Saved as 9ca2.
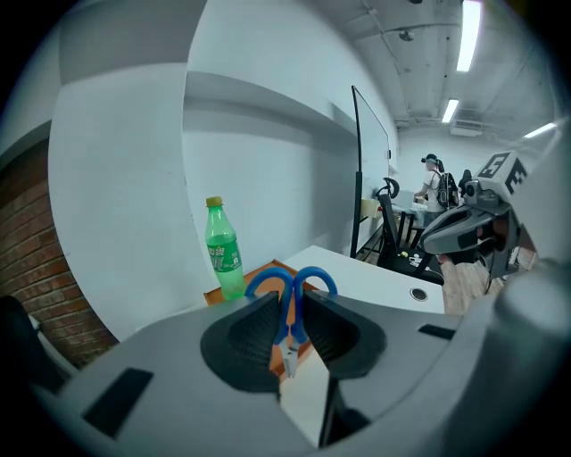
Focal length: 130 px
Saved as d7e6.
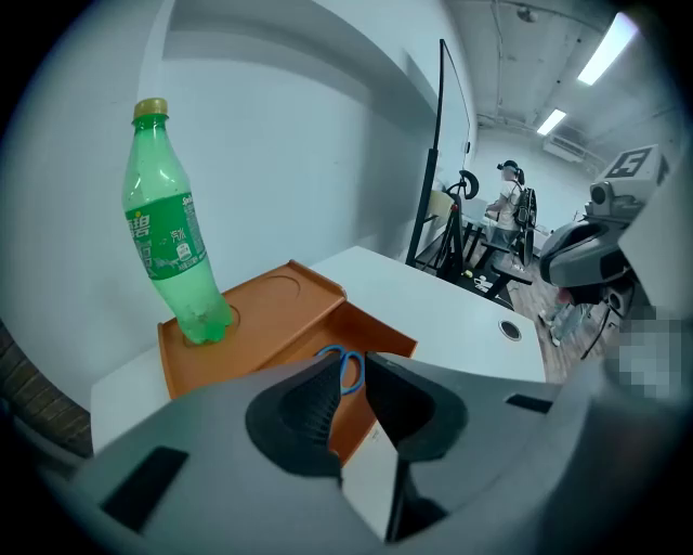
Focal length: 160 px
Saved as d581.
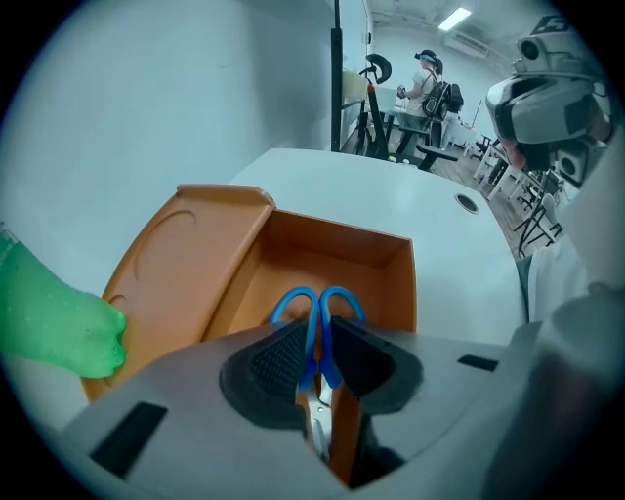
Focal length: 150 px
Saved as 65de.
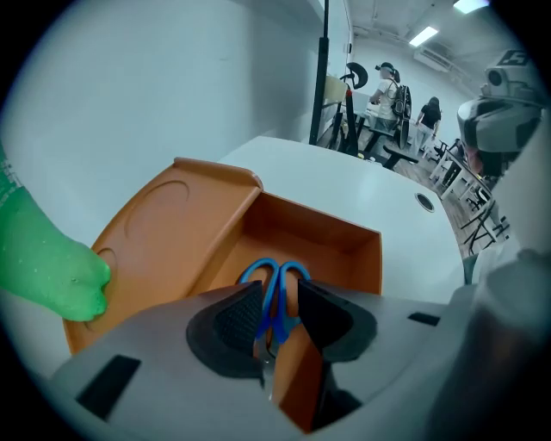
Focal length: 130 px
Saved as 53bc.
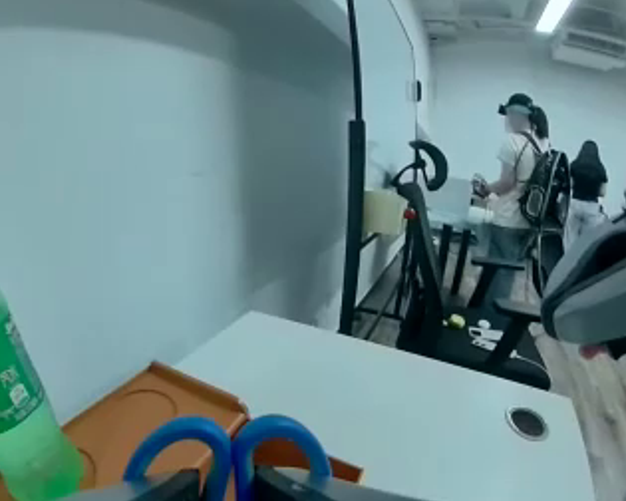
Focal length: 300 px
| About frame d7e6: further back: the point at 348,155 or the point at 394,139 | The point at 394,139 |
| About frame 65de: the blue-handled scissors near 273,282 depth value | 12 centimeters |
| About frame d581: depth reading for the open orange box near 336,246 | 14 centimeters |
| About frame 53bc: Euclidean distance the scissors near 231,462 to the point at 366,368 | 39 centimeters |
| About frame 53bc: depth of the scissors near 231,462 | 8 centimeters |
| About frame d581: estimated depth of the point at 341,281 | 14 centimeters |
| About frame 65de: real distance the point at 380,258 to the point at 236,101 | 67 centimeters |
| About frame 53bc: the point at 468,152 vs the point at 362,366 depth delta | 411 centimeters |
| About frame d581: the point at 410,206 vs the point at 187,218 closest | The point at 187,218 |
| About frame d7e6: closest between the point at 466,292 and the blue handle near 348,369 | The blue handle near 348,369 |
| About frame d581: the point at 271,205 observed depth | 12 centimeters |
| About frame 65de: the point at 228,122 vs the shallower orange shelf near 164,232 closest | The shallower orange shelf near 164,232 |
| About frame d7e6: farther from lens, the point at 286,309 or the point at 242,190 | The point at 242,190 |
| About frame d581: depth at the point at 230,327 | 12 centimeters |
